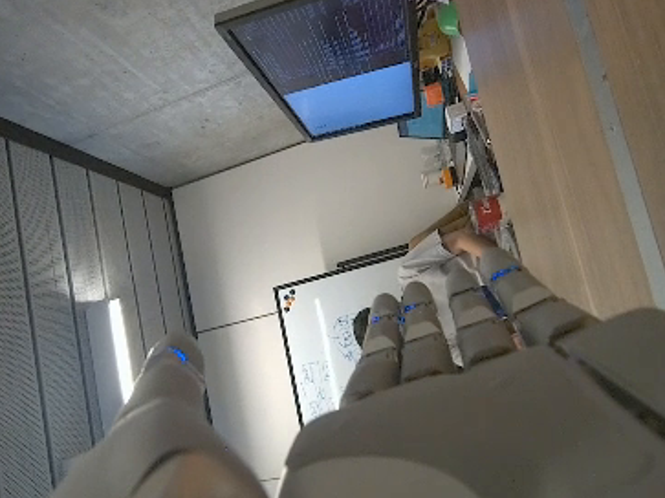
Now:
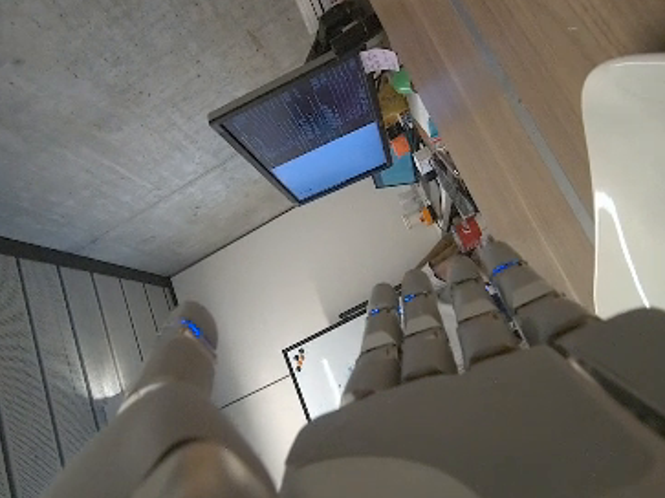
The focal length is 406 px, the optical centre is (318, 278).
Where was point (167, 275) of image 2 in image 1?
[168, 186]
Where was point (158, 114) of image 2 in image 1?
[169, 5]
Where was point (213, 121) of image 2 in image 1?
[219, 25]
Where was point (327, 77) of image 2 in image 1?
out of view
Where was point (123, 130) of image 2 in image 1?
[129, 17]
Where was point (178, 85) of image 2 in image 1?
out of view
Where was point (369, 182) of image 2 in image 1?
[392, 129]
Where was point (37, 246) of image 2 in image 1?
[29, 130]
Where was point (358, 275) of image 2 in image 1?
[363, 228]
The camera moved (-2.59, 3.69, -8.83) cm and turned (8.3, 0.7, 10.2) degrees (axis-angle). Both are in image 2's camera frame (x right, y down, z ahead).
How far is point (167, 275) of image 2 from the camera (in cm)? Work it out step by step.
Match in image 1: (168, 186)
Lens distortion: small, but non-square pixels can throw off triangulation
Depth by eye ≈ 268.7 cm
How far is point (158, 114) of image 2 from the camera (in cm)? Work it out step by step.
Match in image 1: (169, 5)
Lens distortion: small, but non-square pixels can throw off triangulation
Depth by eye ≈ 144.4 cm
